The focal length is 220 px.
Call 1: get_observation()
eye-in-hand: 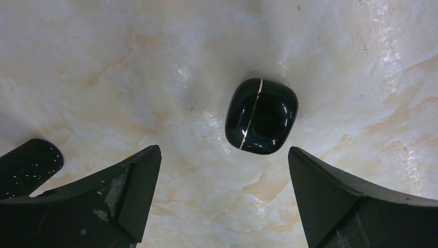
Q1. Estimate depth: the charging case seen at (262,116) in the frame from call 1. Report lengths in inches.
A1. 5.7 inches

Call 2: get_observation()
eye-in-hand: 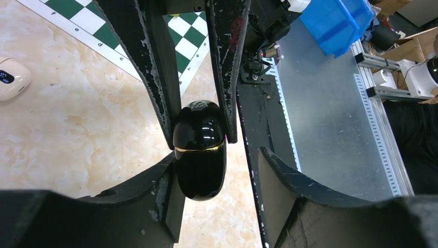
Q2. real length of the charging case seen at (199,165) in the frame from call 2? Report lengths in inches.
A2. 1.8 inches

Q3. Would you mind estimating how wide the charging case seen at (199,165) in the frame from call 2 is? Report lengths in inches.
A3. 0.9 inches

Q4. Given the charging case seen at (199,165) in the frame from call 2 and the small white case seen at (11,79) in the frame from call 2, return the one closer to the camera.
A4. the charging case

